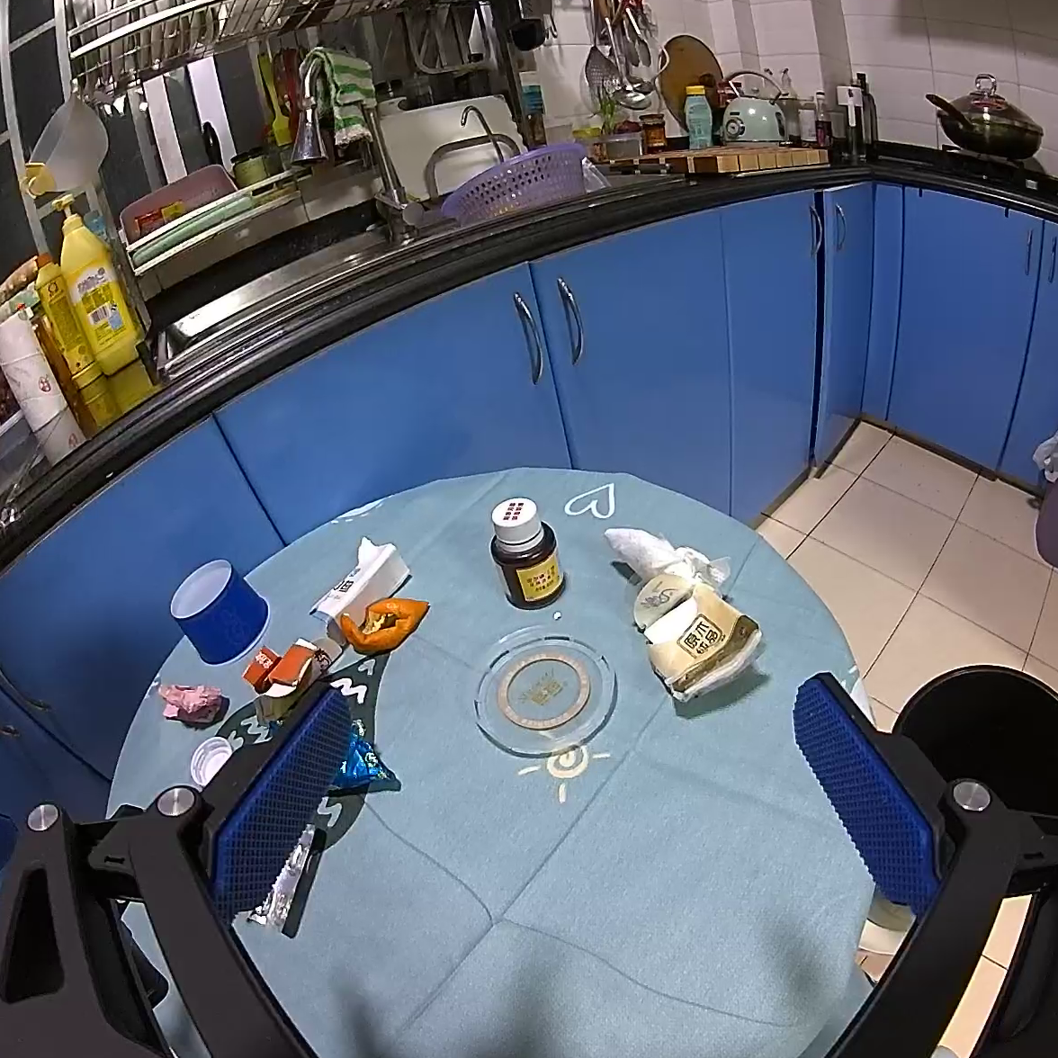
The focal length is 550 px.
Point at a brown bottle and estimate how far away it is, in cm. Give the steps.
Pixel: (525, 559)
Edge pixels: (507, 498), (543, 606)
Size in pixels = sqrt((543 - 507)^2 + (606 - 498)^2) = 114 px
Physical size: about 7.8 cm
Depth = focal length * physical size / size in pixels = 550 * 7.8 / 114 = 37.6 cm
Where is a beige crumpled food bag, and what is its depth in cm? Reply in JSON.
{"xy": [699, 640], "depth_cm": 31.1}
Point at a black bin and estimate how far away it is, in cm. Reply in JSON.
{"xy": [996, 748], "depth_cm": 42.7}
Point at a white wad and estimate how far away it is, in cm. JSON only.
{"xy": [650, 550], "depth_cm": 35.0}
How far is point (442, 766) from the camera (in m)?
0.295
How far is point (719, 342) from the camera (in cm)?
86.3
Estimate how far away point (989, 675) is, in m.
0.402
